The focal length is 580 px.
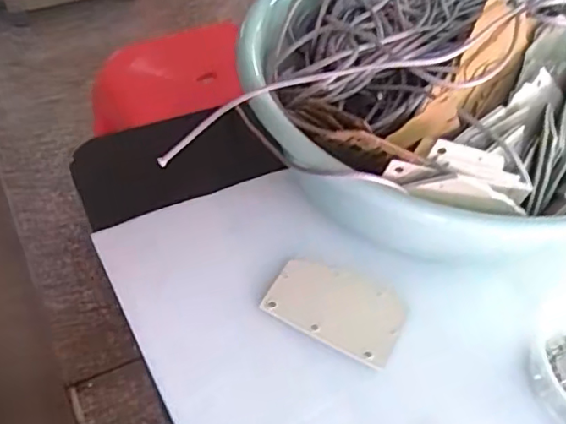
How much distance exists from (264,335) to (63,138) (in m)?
1.28

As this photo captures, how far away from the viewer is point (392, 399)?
337 mm

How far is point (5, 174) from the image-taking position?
4.671ft

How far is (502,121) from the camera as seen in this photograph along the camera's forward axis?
1.225 feet

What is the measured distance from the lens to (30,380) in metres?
1.11

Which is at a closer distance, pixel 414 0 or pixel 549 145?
pixel 549 145

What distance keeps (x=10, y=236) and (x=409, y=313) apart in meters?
1.18

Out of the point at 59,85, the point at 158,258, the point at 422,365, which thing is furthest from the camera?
the point at 59,85

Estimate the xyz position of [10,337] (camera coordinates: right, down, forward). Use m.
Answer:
(-0.541, 0.250, 1.155)

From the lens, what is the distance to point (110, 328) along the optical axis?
1174 mm

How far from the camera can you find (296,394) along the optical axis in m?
0.34

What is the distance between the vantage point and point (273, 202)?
42.1 cm

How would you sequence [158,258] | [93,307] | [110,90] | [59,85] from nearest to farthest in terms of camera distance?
[158,258] < [110,90] < [93,307] < [59,85]

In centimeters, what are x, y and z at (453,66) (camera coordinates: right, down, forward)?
(11.1, -9.5, 38.0)

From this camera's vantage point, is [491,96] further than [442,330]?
Yes

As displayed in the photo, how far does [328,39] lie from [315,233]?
14.5cm

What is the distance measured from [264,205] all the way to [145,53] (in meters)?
0.70

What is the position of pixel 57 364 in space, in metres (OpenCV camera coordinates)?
(-0.436, 0.296, 1.127)

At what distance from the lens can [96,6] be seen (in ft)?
6.23

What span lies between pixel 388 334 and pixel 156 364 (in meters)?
0.14

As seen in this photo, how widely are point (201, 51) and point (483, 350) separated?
80.6 centimetres

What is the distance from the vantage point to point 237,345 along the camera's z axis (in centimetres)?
35.3
